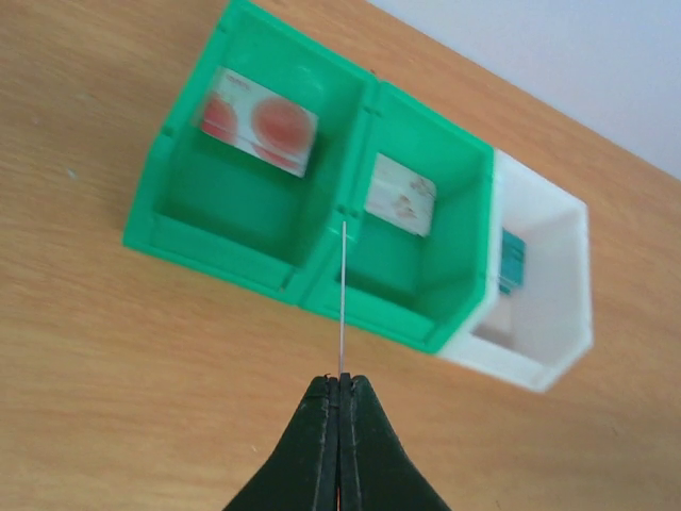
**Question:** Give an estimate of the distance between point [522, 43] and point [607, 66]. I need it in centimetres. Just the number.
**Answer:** 11.4

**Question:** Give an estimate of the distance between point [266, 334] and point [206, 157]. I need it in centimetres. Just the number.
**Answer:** 14.4

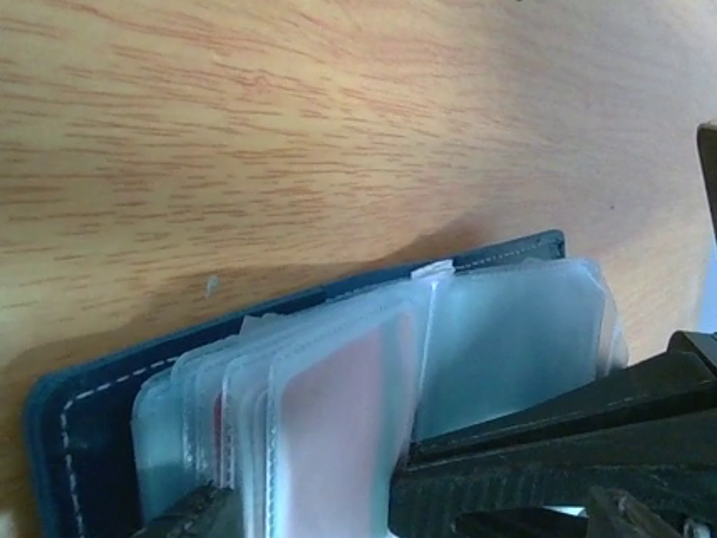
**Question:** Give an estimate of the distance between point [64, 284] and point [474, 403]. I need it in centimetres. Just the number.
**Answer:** 10.6

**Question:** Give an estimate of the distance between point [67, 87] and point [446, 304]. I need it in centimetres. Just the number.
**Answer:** 9.5

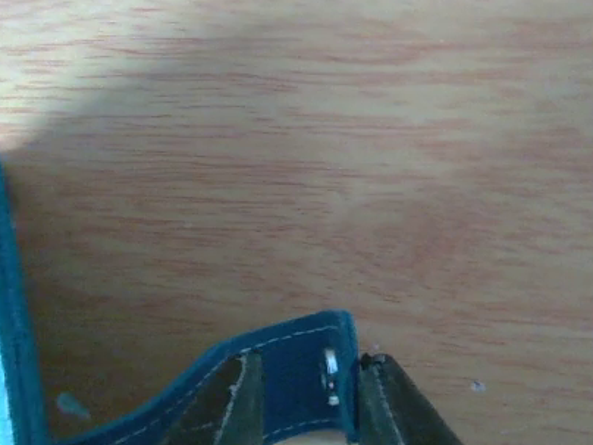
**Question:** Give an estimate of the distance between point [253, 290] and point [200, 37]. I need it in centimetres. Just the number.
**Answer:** 5.2

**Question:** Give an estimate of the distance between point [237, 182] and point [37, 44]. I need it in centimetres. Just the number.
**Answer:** 5.5

